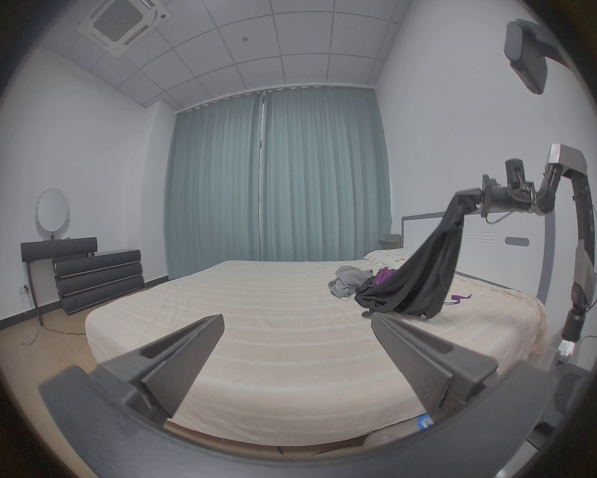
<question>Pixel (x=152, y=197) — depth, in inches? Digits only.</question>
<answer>72.8</answer>
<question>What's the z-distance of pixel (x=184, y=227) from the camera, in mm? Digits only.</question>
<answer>2080</answer>
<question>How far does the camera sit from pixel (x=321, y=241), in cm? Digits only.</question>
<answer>194.7</answer>
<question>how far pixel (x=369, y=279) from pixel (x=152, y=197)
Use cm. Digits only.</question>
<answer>287.9</answer>
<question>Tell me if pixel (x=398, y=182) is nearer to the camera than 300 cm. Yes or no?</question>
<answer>Yes</answer>
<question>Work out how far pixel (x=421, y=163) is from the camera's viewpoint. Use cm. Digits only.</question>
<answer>117.9</answer>
